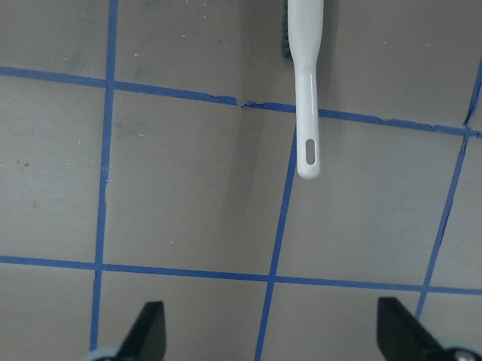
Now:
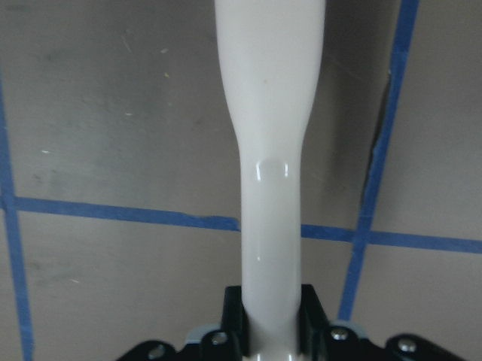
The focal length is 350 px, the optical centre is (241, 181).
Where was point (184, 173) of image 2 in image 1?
[209, 70]
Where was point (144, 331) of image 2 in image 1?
[178, 170]
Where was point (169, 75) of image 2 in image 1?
[206, 17]
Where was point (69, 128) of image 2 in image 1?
[150, 42]
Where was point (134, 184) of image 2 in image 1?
[182, 76]
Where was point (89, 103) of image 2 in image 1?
[163, 29]
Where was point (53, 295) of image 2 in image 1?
[127, 144]
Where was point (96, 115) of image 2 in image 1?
[166, 36]
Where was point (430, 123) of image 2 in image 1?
[332, 49]
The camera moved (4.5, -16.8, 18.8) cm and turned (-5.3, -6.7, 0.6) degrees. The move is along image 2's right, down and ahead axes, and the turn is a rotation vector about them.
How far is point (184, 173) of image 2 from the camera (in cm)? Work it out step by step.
In image 1: (209, 70)
Lens distortion: small
With the camera's turn undone = (209, 70) rotated by (5.3, 6.7, -0.6) degrees = (248, 34)
Shift in y = 34 − 173 = -139 px
Pixels from centre = 34 − 181 = -147 px
Depth = (focal length × move down − pixels from centre × move ahead) ÷ shift = (350 × (-16.8) − (-147) × 18.8) ÷ (-139) = (-5880 − (-2763.6)) ÷ (-139) = -3116.4 ÷ (-139) = 22.4 cm
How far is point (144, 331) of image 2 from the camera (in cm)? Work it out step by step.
In image 1: (178, 170)
Lens distortion: small
With the camera's turn undone = (178, 170) rotated by (5.3, 6.7, -0.6) degrees = (219, 138)
Shift in y = 138 − 331 = -193 px
Pixels from centre = 138 − 181 = -43 px
Depth = (focal length × move down − pixels from centre × move ahead) ÷ shift = (350 × (-16.8) − (-43) × 18.8) ÷ (-193) = (-5880 − (-808.4)) ÷ (-193) = -5071.6 ÷ (-193) = 26.3 cm
